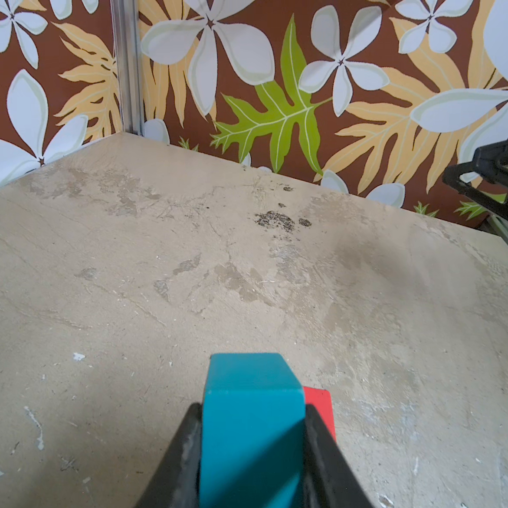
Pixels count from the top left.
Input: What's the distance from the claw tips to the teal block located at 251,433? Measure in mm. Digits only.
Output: 23
